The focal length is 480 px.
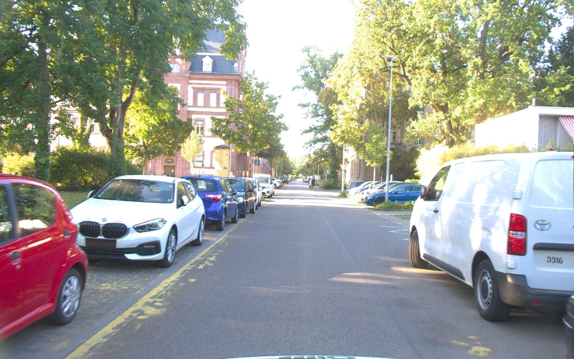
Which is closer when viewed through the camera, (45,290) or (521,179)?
(45,290)

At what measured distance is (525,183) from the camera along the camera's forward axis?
5103 millimetres

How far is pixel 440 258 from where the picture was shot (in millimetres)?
7371

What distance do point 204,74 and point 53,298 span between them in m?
67.8

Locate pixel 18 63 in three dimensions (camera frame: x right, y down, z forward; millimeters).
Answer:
(-8804, -3481, 15553)

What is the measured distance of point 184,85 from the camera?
6964 cm

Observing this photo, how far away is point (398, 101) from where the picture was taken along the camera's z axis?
69.6 meters

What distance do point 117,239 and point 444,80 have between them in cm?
4083

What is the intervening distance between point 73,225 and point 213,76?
6681 cm

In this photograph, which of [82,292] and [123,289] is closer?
[82,292]

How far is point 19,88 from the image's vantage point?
14200 mm

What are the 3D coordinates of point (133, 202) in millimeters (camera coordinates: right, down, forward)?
(-2784, 427, 8515)

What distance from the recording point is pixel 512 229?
16.9 feet

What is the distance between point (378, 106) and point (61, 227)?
61.9 meters

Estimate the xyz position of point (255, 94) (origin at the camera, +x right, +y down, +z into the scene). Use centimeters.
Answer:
(-230, -498, 3082)

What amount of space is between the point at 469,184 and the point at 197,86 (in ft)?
220

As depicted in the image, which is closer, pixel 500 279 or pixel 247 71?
pixel 500 279

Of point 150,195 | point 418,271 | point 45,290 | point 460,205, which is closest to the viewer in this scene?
point 45,290

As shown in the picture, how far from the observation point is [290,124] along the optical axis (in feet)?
109

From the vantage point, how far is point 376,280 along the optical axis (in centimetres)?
743

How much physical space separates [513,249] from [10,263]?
15.2 ft

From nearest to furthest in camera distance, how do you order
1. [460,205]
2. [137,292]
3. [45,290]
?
[45,290] → [137,292] → [460,205]

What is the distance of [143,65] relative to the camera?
1607 cm
